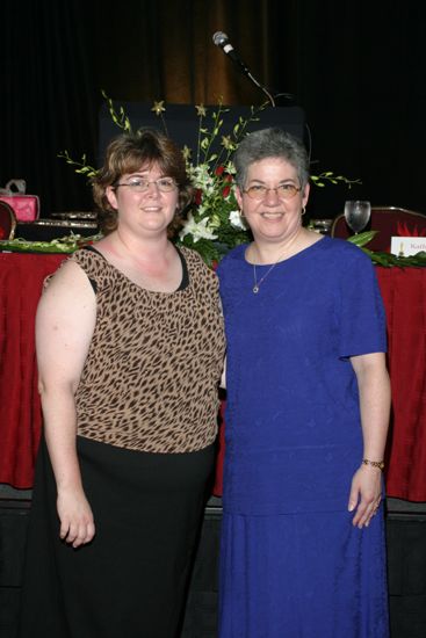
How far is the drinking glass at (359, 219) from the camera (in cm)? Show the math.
Edge pixels: (357, 200), (357, 234)
Physical size across the line of sight ≈ 10.6 cm
Size in pixels = 234 - 200 = 34 px
Focal length ≈ 790 px
Distance from the camera = focal length × physical size / size in pixels = 790 × 10.6 / 34 = 246.3 cm
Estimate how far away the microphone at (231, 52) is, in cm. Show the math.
Edge pixels: (212, 34), (250, 72)
Physical size across the line of sight ≈ 19.1 cm
Size in pixels = √((250 - 212)² + (72 - 34)²) = 54 px
Distance from the camera = focal length × physical size / size in pixels = 790 × 19.1 / 54 = 279.4 cm
